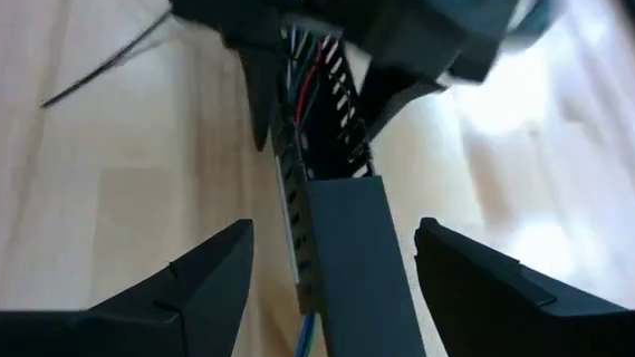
Along the camera's viewing axis, the point at [249, 48] is 17.8 cm out.
Looking at the point at [130, 21] and the point at [26, 111], the camera sits closer to the point at [26, 111].
Measured from the camera, the point at [391, 140] is 29.2 cm away.
